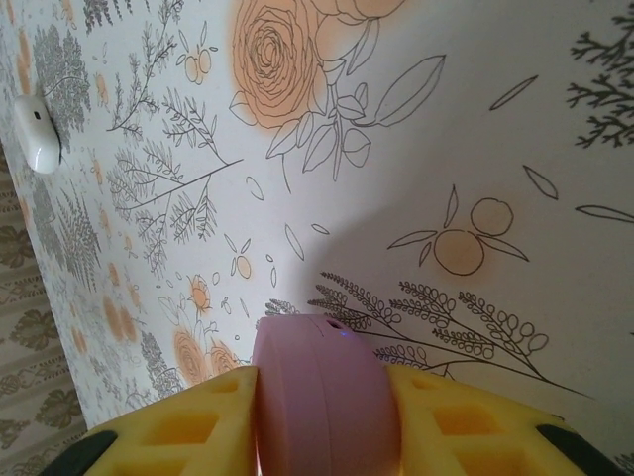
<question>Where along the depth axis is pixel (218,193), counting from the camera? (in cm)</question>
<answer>The camera is 15 cm from pixel (218,193).</answer>
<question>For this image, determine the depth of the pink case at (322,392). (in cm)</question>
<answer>It's roughly 8 cm from the lens.</answer>
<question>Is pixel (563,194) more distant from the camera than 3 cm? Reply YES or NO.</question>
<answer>YES</answer>
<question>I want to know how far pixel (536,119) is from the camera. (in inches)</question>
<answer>The depth is 3 in.</answer>
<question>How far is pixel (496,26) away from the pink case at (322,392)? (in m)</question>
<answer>About 0.08 m, straight-line.</answer>
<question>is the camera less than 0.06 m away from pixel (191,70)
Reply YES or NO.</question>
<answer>NO</answer>
